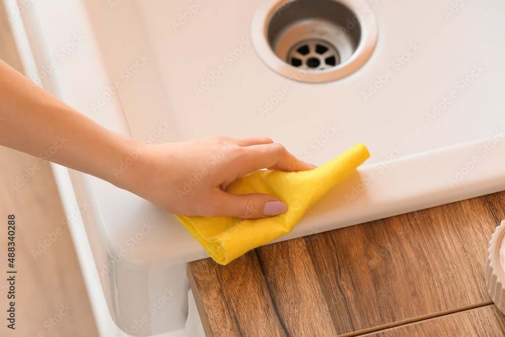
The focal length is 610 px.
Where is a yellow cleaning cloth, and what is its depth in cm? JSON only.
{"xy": [279, 186], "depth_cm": 51.2}
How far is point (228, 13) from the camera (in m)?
0.69
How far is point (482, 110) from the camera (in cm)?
61.9
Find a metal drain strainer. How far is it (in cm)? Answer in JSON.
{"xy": [313, 55], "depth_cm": 71.7}
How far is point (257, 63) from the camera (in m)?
0.67
